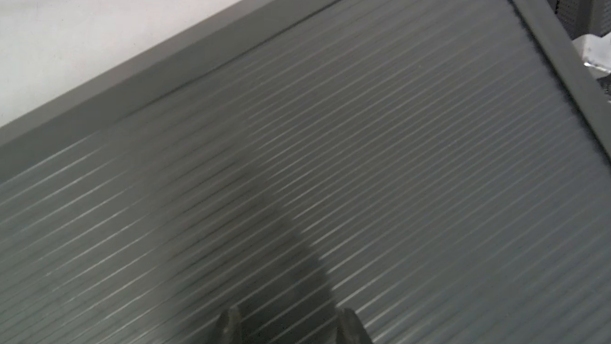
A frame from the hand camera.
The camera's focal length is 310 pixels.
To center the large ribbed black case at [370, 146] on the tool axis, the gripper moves 4 cm to the right and 4 cm up.
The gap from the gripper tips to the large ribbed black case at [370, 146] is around 6 cm.
